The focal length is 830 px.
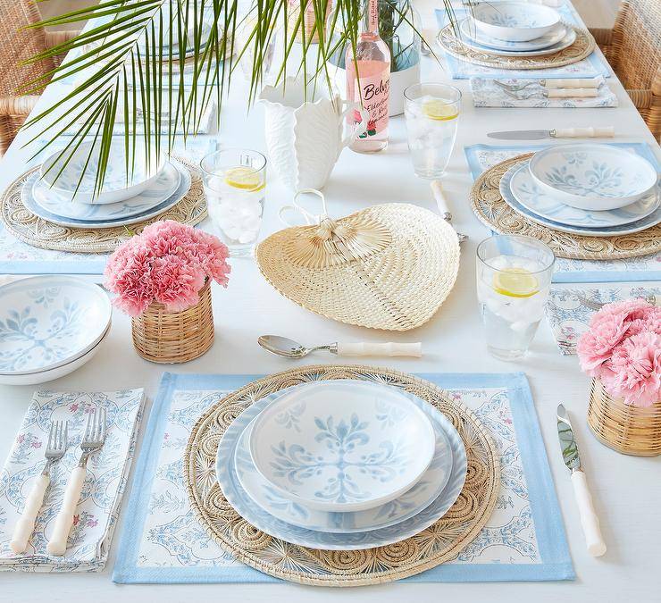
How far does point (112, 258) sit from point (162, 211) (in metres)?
0.33

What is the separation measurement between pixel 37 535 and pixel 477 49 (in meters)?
1.40

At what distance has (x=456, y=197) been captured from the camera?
4.36ft

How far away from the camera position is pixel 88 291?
1056 millimetres

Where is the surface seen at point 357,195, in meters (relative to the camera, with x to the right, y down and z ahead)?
(0.04, -0.17, 1.34)

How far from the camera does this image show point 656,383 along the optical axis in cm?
78

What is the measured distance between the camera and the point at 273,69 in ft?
5.48

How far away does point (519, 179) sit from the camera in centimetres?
132

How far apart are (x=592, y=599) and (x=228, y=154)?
2.61 feet

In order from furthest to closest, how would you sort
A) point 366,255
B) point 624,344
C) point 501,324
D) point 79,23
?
1. point 79,23
2. point 366,255
3. point 501,324
4. point 624,344

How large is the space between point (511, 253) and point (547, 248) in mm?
47

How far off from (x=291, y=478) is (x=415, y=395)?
19cm

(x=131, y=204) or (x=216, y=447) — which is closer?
(x=216, y=447)

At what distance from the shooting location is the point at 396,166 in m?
1.42

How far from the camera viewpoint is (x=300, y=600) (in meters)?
0.71

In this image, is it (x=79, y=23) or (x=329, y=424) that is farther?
(x=79, y=23)

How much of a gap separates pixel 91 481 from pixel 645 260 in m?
0.79

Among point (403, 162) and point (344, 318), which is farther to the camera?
point (403, 162)

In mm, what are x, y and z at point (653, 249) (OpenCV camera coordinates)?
(453, -73, 1165)

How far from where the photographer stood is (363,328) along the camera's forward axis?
41.4 inches

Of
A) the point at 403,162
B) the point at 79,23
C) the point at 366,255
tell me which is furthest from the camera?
the point at 79,23

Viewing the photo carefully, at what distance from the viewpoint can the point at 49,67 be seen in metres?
2.12

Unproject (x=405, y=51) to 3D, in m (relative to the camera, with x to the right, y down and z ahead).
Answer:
(0.14, -0.47, 1.55)
